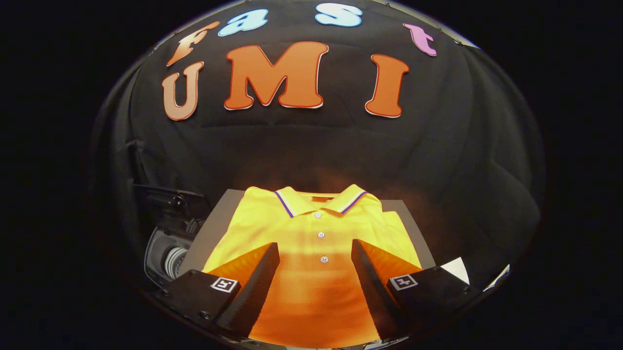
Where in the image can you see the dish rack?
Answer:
Not in frame
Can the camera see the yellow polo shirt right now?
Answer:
Yes
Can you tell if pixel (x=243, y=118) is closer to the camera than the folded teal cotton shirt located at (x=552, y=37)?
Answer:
Not in frame
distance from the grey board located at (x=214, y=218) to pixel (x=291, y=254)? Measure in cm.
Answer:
18.7 cm
